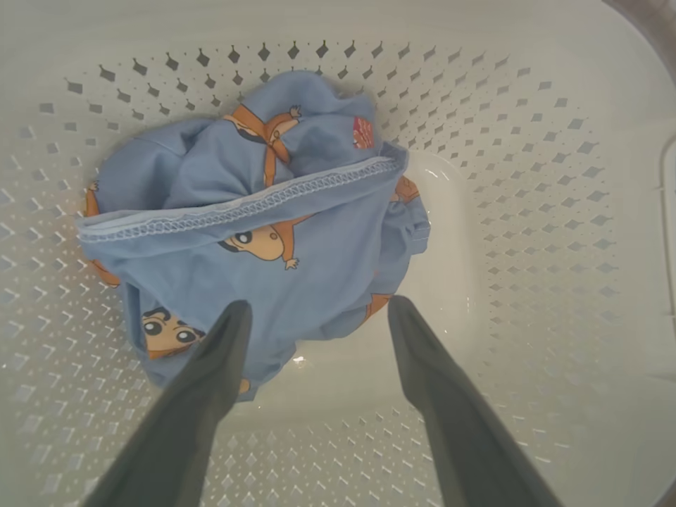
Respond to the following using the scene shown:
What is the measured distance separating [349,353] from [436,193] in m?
0.121

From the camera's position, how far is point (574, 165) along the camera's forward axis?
0.178 m

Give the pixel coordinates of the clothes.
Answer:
(246, 212)

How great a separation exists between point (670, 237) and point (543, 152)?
0.231ft

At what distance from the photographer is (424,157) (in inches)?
8.59

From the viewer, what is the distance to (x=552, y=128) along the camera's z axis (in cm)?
17.3

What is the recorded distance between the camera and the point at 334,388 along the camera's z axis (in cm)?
22.0

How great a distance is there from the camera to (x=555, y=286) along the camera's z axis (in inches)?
8.04

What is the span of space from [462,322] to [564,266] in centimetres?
7.3

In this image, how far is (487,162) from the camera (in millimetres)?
209

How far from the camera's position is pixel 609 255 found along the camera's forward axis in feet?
0.581

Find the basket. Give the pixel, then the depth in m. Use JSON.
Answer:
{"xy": [584, 212], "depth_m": 0.184}

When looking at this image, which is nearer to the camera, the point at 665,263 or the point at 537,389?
the point at 665,263

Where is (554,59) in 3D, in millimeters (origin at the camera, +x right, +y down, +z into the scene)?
(90, -81, 139)

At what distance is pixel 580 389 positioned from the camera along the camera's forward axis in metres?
0.187

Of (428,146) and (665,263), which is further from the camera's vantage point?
(428,146)

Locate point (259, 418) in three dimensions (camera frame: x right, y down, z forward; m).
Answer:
(-0.050, 0.106, 0.220)

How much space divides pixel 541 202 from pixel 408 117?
9.5 centimetres
